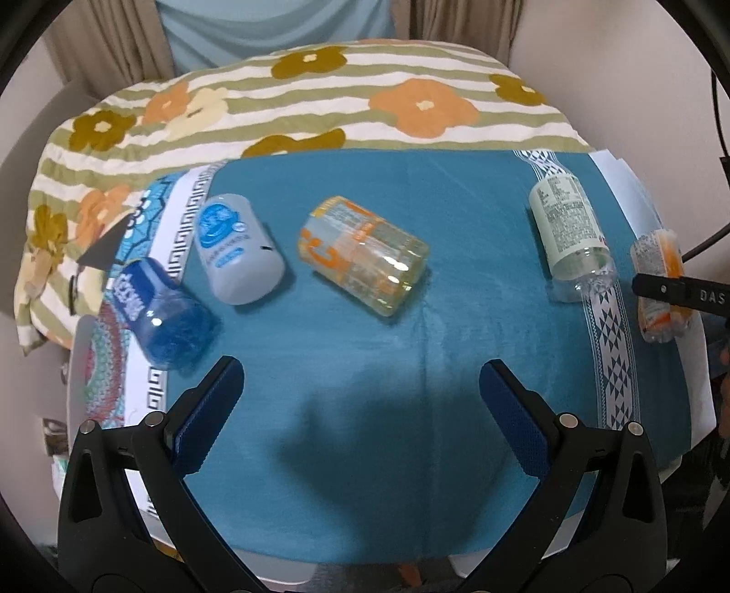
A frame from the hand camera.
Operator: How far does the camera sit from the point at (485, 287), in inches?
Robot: about 8.7 inches
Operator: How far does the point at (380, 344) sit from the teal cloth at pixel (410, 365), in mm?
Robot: about 27 millimeters
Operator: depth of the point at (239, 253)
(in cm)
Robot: about 17.8 centimeters
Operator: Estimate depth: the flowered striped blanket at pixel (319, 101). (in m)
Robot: about 0.637 meters
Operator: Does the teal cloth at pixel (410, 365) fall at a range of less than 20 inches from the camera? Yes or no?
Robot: yes
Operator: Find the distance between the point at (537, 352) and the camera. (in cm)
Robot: about 19.6 centimeters
